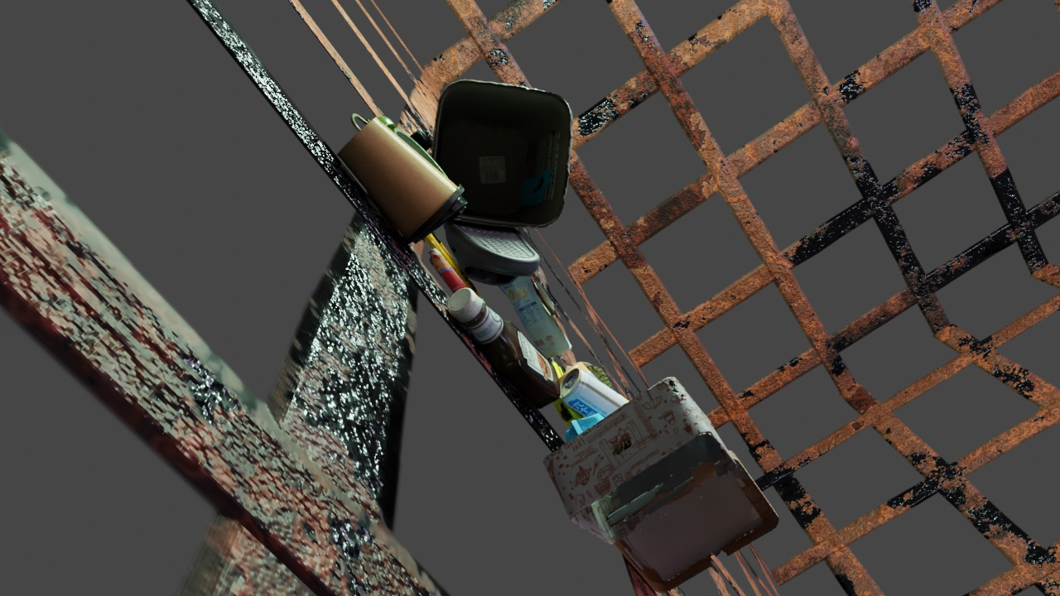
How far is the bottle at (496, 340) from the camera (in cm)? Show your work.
Edge pixels: (455, 291), (554, 401)
True size parallel to the image plane ≈ 17.8 cm
Size in pixels = √((554 - 455)² + (401 - 291)²) = 148 px
Focal length ≈ 760 px
Depth = focal length × true size / size in pixels = 760 × 17.8 / 148 = 91.4 cm
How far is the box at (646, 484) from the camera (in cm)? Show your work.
Edge pixels: (607, 416), (708, 567)
True size parallel to the image plane ≈ 20.7 cm
Size in pixels = √((708 - 607)² + (567 - 416)²) = 182 px
Depth = focal length × true size / size in pixels = 760 × 20.7 / 182 = 86.4 cm
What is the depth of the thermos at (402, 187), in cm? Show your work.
Edge pixels: (352, 115), (452, 217)
True size parallel to the image plane ≈ 16.1 cm
Size in pixels = √((452 - 352)² + (217 - 115)²) = 143 px
Depth = focal length × true size / size in pixels = 760 × 16.1 / 143 = 85.6 cm
